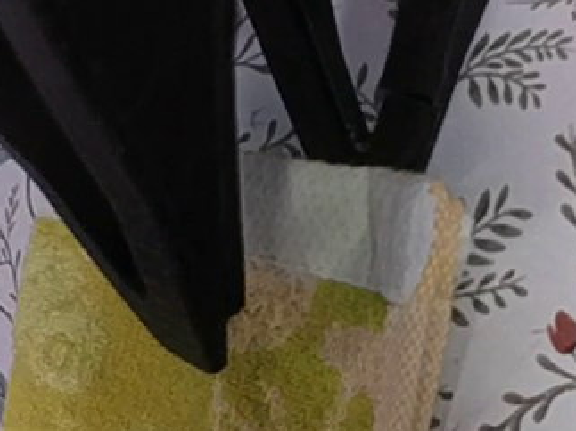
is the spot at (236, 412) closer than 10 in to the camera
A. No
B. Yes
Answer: B
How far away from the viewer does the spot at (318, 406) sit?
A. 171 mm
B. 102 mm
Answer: B
